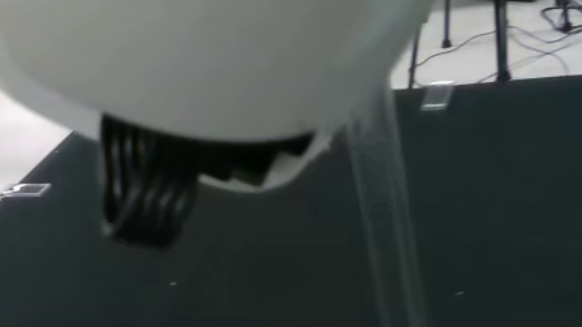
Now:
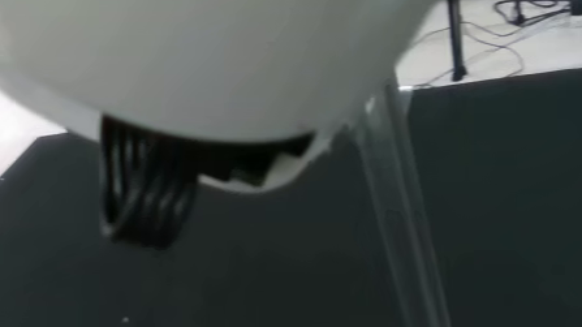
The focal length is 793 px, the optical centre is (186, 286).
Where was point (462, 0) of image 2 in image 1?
[510, 5]
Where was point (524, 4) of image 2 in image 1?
[571, 12]
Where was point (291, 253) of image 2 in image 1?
[333, 231]
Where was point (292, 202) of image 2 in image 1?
[336, 184]
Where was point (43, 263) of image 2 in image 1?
[97, 230]
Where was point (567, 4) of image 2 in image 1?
out of view
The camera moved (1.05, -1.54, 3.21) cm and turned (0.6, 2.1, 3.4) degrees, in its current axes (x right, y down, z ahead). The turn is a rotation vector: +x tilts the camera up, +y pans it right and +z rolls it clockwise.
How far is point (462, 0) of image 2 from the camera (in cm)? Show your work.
In image 1: (510, 5)
Lens distortion: small
Corrected for the turn = (510, 5) rotated by (-0.6, -2.1, -3.4) degrees = (459, 1)
Disparity in x = 459 - 462 = -3 px, too small to triangulate
Depth by eye ≈ 270.1 cm
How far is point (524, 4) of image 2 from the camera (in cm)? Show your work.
In image 1: (571, 12)
Lens distortion: small
Corrected for the turn = (571, 12) rotated by (-0.6, -2.1, -3.4) degrees = (518, 5)
Disparity in x = 518 - 524 = -6 px, too small to triangulate
Depth by eye ≈ 253.1 cm
